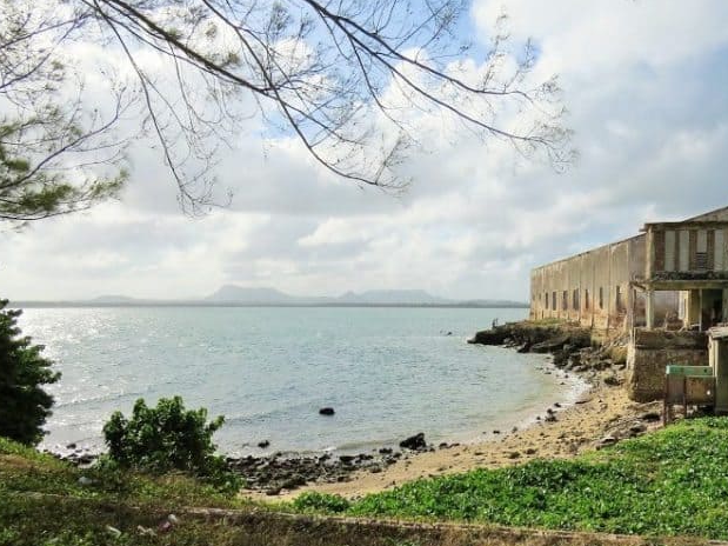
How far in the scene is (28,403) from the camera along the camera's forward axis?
11609mm

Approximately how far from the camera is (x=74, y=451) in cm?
2064

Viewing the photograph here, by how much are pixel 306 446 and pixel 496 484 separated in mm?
12943

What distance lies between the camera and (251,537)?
4.90 m

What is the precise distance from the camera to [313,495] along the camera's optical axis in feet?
26.5

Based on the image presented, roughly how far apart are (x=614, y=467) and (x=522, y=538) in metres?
5.26

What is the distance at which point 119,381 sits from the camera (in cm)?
3782

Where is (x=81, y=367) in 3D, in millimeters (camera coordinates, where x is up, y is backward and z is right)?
(-6516, -46040, -19411)

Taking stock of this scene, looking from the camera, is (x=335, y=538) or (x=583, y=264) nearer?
(x=335, y=538)

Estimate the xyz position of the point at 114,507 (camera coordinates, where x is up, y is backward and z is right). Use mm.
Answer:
(-1874, -5342, -1990)

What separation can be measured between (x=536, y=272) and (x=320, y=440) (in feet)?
165

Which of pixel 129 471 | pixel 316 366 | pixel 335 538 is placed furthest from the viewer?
pixel 316 366

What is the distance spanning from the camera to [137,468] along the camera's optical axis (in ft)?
26.5

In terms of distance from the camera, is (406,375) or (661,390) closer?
(661,390)

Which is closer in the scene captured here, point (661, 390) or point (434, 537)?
point (434, 537)

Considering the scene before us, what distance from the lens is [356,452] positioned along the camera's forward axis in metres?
19.8

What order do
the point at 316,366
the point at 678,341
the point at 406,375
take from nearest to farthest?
the point at 678,341 → the point at 406,375 → the point at 316,366

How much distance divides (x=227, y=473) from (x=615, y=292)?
31.7 m

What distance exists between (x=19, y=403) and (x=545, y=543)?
974 centimetres

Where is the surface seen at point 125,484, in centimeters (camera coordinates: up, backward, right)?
(-208, -658, -235)

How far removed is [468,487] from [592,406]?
15.6 meters

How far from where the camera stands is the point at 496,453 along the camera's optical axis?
1651 centimetres

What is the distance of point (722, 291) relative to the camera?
23184 mm
